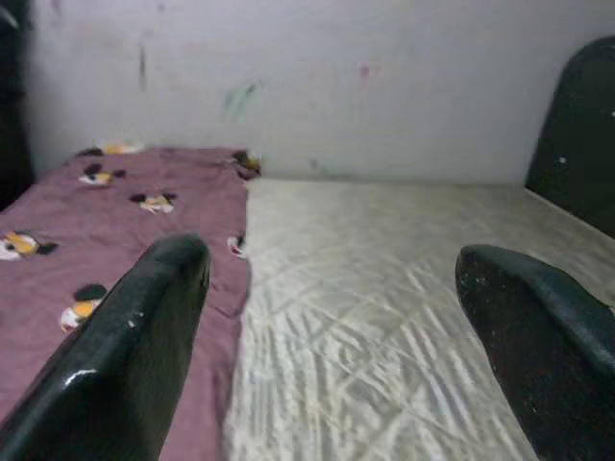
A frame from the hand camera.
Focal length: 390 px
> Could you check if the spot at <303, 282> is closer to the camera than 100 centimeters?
Yes
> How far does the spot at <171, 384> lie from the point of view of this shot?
Approx. 7.7 centimeters
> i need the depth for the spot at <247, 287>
Approx. 78.9 centimeters
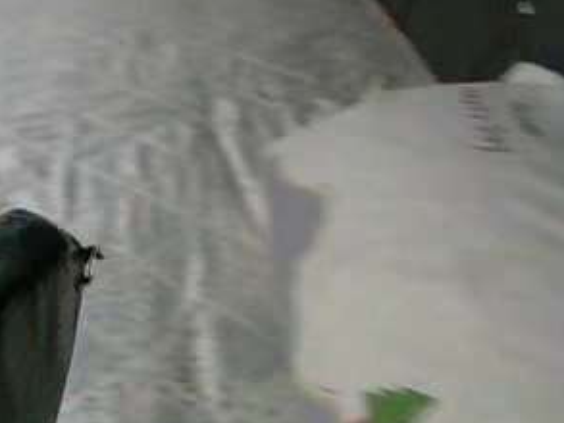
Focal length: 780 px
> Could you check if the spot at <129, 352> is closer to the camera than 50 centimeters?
No
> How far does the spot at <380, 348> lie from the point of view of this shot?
Approx. 48.1 centimeters
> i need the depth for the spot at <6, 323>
Approx. 7.4 centimeters
